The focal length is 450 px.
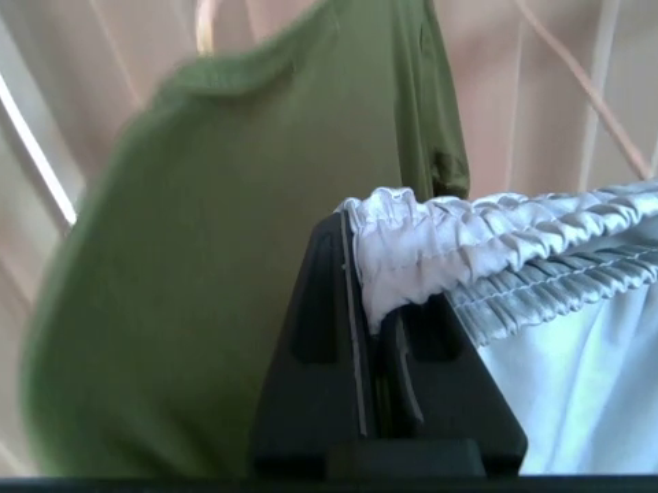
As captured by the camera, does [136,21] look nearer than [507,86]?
Yes

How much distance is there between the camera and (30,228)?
53.0 cm

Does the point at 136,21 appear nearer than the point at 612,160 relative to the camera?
Yes

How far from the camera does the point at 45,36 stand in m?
0.44

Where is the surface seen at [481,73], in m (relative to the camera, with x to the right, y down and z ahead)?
(0.200, -0.229, 0.579)

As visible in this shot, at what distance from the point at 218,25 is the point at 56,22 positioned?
0.16m

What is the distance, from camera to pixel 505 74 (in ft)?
1.93

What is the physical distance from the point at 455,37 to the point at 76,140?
46.8cm

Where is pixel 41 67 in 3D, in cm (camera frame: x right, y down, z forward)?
(-29.9, -18.6, 44.8)

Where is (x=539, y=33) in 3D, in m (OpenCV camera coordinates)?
(0.270, -0.274, 0.564)

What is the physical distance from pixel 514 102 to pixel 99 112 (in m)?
0.53

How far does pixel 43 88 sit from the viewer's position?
0.46m

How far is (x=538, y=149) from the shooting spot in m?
0.66

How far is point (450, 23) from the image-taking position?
0.54 metres

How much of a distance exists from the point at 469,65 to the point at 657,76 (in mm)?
312

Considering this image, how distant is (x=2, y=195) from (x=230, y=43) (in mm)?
319

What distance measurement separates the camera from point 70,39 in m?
0.44

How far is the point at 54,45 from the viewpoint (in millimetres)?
443

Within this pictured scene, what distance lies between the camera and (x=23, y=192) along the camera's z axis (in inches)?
19.87

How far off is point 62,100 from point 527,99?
1.911 ft
